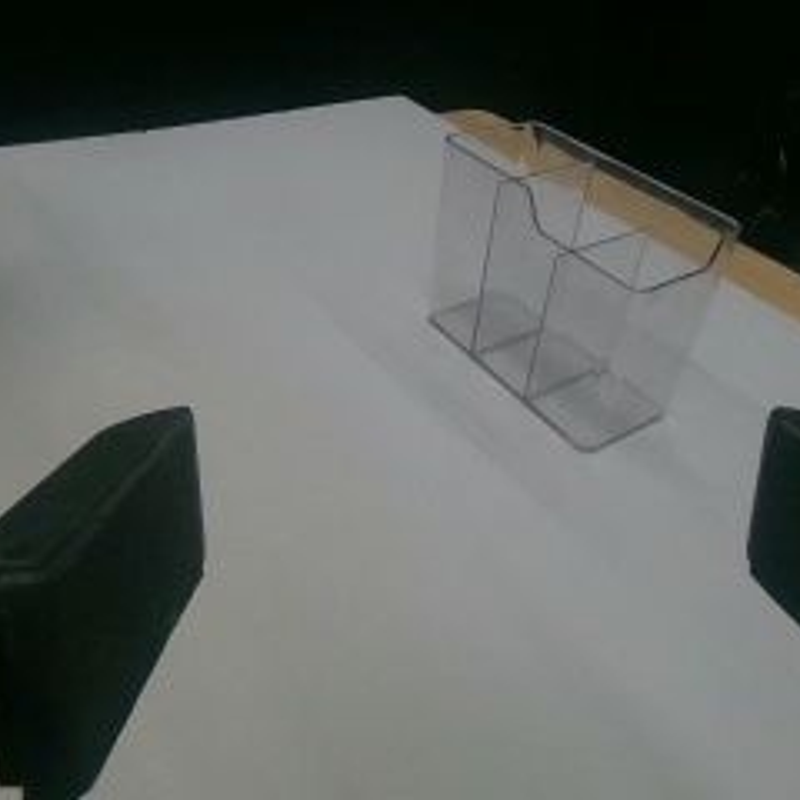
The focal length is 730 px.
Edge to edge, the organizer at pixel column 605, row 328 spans 132 millimeters.
